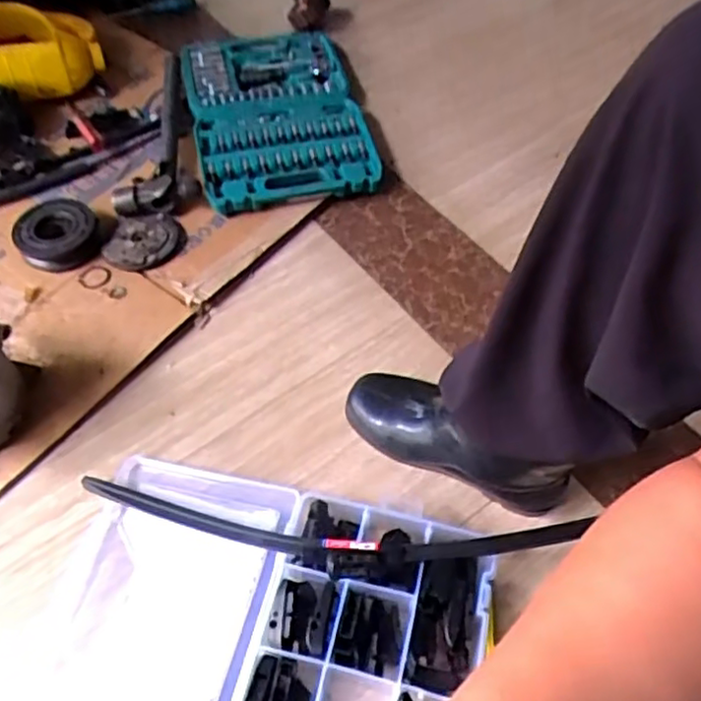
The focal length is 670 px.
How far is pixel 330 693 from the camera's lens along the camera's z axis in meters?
0.619

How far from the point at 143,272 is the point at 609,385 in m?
0.628

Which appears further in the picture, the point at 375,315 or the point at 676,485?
the point at 375,315

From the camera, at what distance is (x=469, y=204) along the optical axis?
96.0 centimetres

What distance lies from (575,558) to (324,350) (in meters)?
0.528

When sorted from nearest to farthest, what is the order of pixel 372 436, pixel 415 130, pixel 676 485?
pixel 676 485 < pixel 372 436 < pixel 415 130

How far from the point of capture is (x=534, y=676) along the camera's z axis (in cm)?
26.9

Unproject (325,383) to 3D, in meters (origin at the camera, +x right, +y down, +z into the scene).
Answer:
(-0.030, 0.039, 0.797)

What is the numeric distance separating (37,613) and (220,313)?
1.259ft

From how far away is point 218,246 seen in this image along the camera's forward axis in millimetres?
886

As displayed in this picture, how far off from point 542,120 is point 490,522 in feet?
2.354

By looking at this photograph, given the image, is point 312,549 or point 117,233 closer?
point 312,549

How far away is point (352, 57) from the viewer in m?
1.140

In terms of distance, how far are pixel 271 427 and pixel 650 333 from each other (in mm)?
472

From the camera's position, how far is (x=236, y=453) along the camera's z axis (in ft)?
2.458

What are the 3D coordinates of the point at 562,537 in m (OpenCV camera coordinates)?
(0.206, 0.181, 0.650)

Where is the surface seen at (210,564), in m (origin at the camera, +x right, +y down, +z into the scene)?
(-0.139, 0.212, 0.665)

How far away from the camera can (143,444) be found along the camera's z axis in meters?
0.747

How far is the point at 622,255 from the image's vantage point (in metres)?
0.405

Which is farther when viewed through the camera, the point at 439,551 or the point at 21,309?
the point at 21,309

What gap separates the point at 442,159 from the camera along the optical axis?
3.388 ft

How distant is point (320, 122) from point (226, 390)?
434mm

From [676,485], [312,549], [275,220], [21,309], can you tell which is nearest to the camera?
[676,485]
